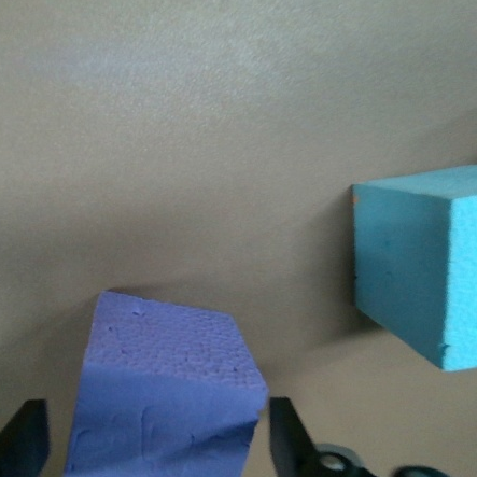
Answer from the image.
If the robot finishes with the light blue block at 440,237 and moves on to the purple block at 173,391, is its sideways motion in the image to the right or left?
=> left
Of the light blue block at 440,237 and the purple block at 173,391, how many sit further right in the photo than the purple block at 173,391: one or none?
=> one
